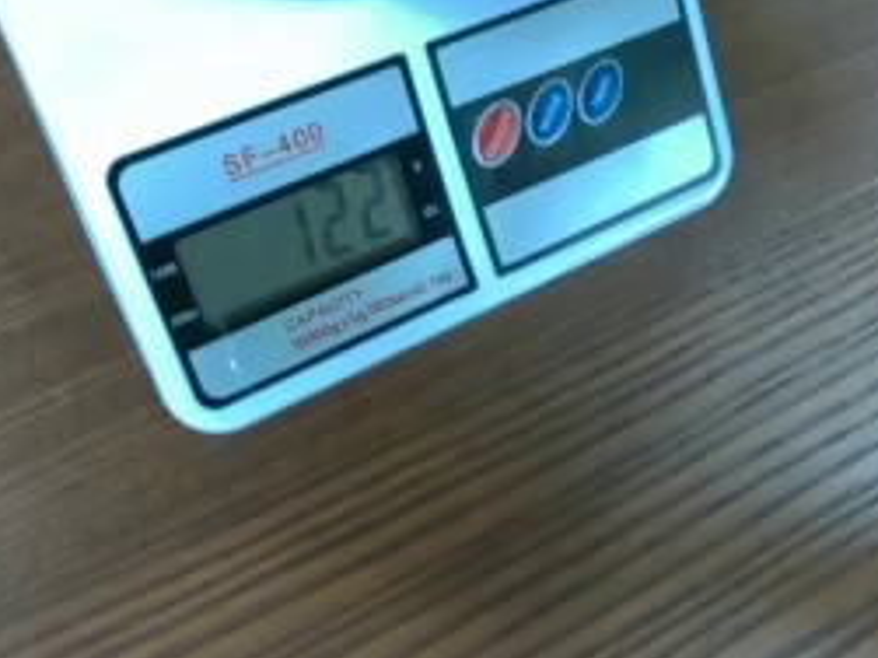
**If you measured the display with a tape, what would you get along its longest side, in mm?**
50 mm

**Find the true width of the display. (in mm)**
20 mm

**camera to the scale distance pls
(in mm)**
244 mm

